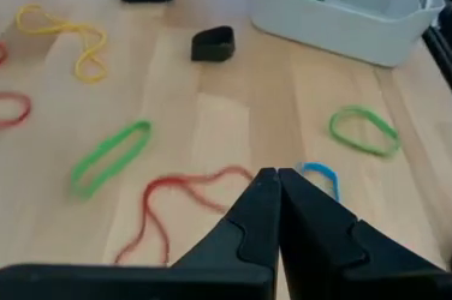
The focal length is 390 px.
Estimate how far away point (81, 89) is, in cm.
33.2
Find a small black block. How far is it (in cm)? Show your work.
Location: (215, 40)
Endpoints: (192, 44), (233, 44)
Span in the image = 233 − 192 = 41 px
Actual span ≈ 4.1 cm
Depth = focal length × actual span / span in the image = 390 × 4.1 / 41 = 39.0 cm
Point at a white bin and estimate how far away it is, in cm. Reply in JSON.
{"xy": [367, 23], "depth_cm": 39.8}
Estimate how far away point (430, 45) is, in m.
0.498
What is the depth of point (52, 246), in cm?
23.7
